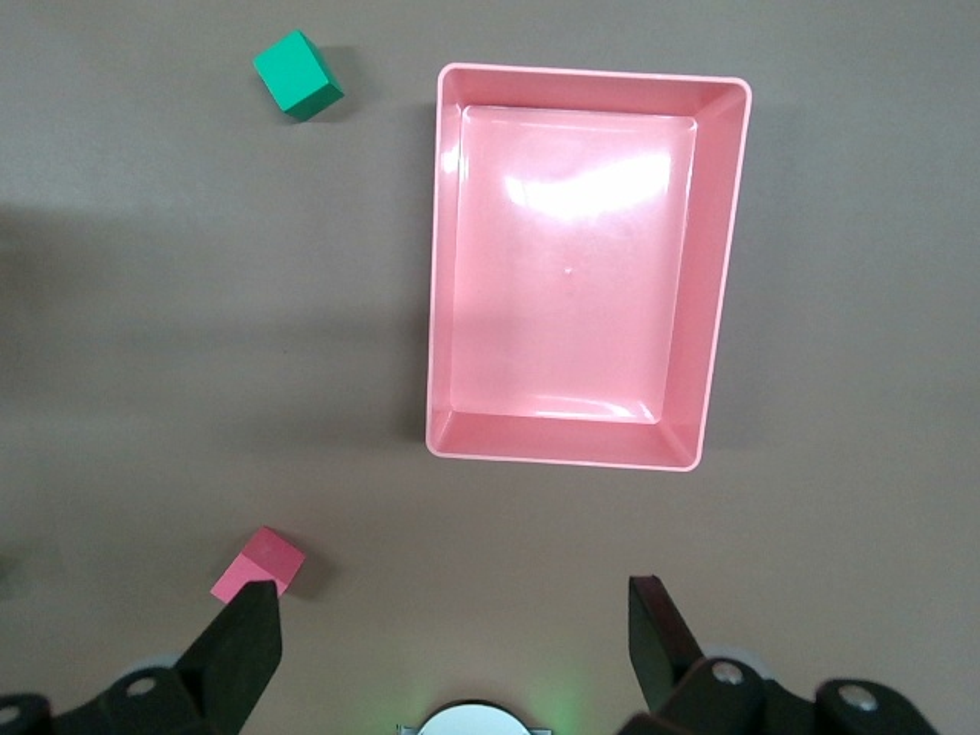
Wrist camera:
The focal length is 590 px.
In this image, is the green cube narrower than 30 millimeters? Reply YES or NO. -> NO
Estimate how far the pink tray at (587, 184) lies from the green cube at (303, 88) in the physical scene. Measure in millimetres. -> About 266 millimeters
